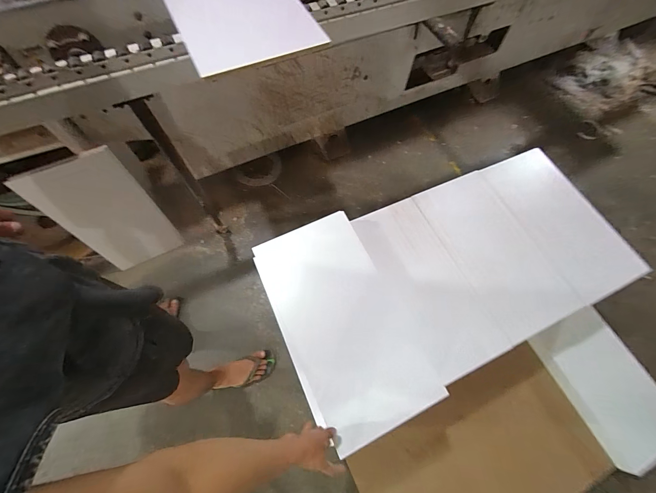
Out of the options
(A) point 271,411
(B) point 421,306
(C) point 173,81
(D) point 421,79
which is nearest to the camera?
(C) point 173,81

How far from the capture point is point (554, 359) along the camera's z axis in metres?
1.12

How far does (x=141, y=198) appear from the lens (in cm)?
118.3

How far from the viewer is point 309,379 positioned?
759 mm

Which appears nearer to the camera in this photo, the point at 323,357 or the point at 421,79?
the point at 323,357

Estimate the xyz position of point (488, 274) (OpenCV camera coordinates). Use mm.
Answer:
(515, 91, 921)

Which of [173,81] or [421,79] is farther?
[421,79]

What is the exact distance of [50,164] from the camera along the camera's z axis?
949 mm

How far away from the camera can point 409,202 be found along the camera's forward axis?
1026 mm

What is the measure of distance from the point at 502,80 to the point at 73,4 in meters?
2.13

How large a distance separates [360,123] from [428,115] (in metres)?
0.45

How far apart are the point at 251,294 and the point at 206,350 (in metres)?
0.30

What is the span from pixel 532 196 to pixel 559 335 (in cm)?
57.1

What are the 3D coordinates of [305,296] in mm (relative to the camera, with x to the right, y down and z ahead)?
(-68, 151, 865)

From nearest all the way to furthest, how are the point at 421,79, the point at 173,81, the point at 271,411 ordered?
the point at 173,81, the point at 271,411, the point at 421,79

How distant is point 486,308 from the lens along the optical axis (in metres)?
0.87

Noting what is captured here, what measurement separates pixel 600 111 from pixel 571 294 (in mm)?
1637

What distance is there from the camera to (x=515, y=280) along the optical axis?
35.82 inches

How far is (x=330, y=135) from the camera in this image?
1614 millimetres

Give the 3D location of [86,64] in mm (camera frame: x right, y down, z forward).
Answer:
(-528, -396, 627)

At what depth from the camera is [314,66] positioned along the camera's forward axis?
1.21 metres

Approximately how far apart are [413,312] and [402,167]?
106.5 cm

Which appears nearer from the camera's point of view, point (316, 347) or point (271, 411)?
point (316, 347)
